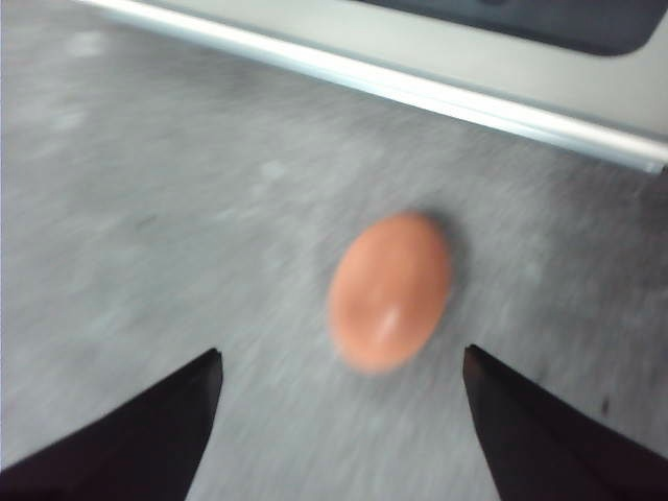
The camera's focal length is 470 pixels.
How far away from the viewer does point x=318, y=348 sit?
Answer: 20.3cm.
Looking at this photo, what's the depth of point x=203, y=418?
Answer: 10.8cm.
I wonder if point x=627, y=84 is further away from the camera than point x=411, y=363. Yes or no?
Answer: No.
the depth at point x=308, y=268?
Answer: 21.2cm.
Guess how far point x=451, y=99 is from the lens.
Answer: 18.5cm.
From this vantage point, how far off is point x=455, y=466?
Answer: 18.1cm.
